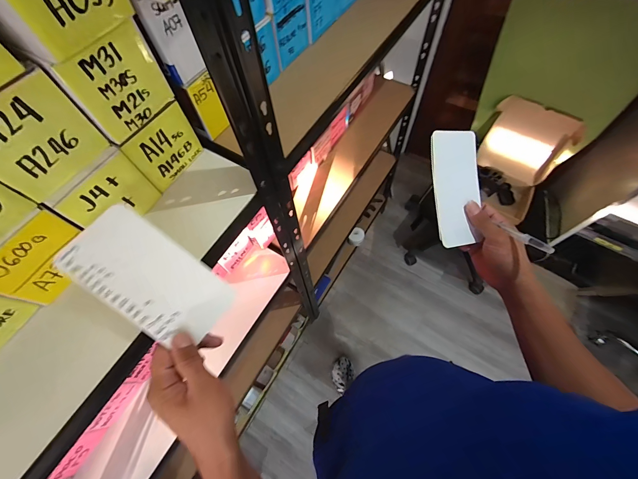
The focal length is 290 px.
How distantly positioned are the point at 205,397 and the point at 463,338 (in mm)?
1514

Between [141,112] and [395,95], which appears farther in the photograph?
[395,95]

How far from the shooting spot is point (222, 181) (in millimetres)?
414

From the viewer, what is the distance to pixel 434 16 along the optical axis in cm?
81.2

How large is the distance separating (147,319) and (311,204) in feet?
1.856

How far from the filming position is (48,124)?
0.277 m

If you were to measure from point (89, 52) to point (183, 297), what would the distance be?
25.2 centimetres

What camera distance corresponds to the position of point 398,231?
164.8 centimetres

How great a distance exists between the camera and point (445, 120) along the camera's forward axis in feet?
5.325

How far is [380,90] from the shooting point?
1032 mm

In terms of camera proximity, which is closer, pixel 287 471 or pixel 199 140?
pixel 199 140

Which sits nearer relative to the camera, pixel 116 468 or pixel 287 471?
pixel 116 468

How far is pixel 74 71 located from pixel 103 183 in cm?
11.6

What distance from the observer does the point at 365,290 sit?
62.12 inches

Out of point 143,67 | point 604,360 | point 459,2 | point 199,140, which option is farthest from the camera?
point 604,360

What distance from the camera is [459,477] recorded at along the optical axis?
1.496 feet

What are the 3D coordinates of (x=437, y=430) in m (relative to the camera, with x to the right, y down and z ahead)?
(0.198, 0.320, 0.484)

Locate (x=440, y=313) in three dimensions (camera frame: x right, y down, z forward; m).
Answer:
(0.648, 0.391, 1.533)

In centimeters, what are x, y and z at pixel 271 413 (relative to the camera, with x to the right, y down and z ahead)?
(-21.9, 80.4, 133.5)

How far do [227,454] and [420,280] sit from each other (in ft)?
4.746

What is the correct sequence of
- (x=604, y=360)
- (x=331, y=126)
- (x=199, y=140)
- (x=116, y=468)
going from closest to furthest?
(x=199, y=140), (x=116, y=468), (x=331, y=126), (x=604, y=360)

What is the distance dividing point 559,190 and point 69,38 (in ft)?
5.354

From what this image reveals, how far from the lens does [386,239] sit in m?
1.666
